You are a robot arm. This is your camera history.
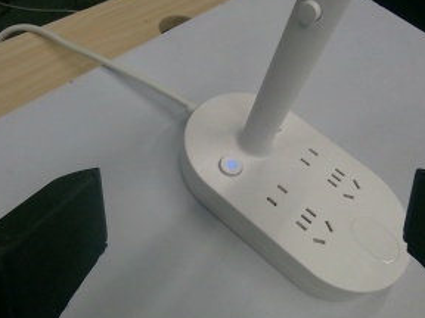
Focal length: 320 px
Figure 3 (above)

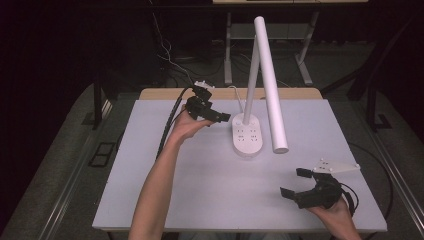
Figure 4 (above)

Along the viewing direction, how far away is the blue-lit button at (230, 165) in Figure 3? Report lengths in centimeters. 22
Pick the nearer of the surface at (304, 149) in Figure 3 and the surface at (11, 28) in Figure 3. surface at (304, 149) in Figure 3
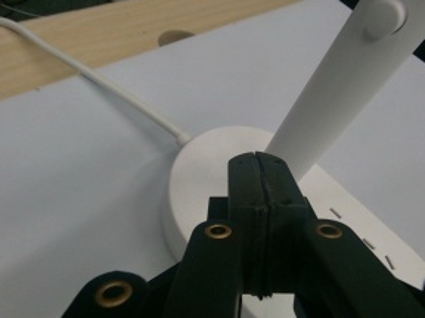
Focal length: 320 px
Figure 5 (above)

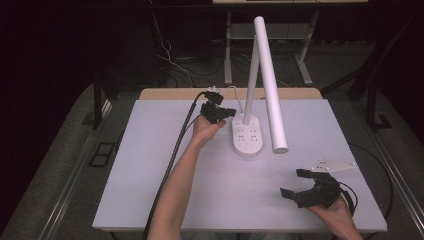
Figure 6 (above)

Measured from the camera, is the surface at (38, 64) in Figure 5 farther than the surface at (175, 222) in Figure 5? Yes
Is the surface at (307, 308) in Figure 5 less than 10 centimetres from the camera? Yes
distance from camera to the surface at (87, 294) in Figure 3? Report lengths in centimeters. 19
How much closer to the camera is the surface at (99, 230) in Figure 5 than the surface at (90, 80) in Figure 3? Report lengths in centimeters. 10
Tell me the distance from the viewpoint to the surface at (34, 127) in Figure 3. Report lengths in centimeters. 24
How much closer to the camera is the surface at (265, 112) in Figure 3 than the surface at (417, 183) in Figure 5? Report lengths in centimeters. 7
